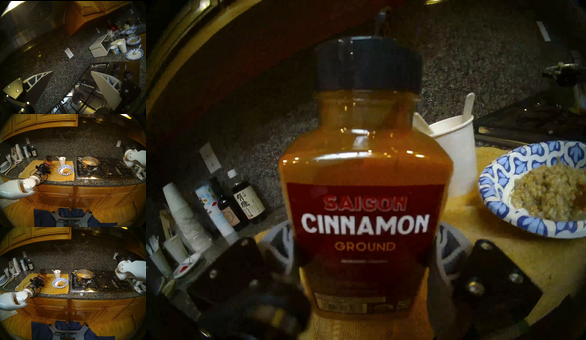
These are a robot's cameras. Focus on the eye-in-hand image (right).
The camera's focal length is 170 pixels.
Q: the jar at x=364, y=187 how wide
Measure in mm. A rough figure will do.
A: about 74 millimeters
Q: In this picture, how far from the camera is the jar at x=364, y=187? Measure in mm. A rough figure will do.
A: about 68 millimeters
